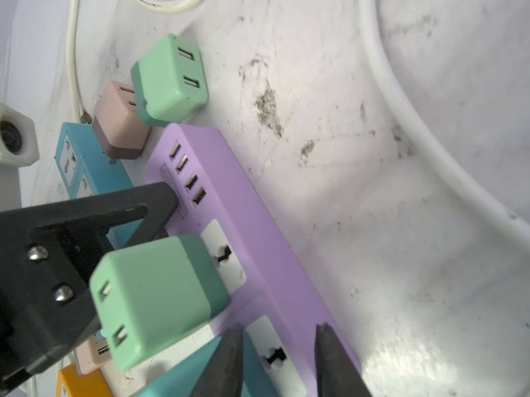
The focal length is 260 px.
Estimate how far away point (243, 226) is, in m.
0.132
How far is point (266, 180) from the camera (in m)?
0.153
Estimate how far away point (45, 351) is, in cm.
10.9
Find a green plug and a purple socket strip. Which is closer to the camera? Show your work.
Green plug: pixel (159, 292), depth ≈ 10.7 cm
Purple socket strip: pixel (193, 152), depth ≈ 14.2 cm
Compare the depths: 10.7 < 14.2
Closer to the camera: green plug
